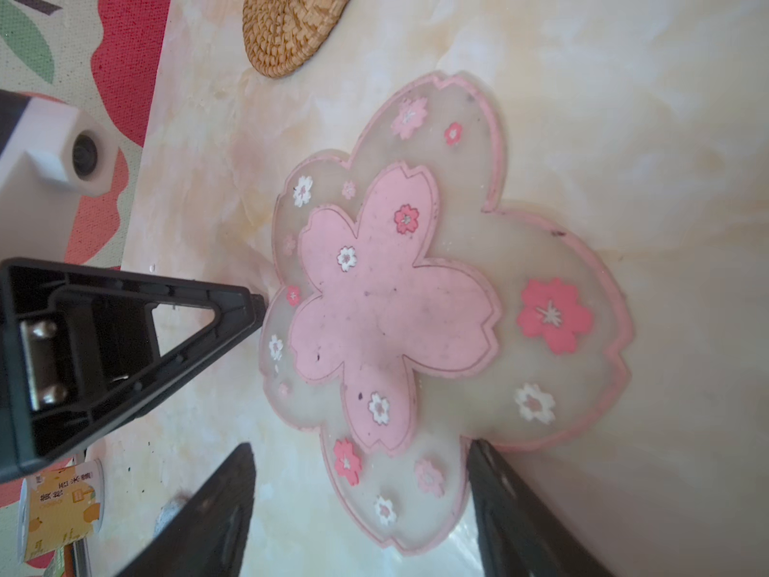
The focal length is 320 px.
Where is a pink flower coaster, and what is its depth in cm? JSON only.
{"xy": [447, 325], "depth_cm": 10.6}
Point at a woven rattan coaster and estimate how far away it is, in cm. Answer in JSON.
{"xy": [287, 27], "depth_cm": 17.7}
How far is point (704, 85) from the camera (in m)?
0.071
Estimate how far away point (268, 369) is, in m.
0.168
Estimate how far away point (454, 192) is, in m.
0.109
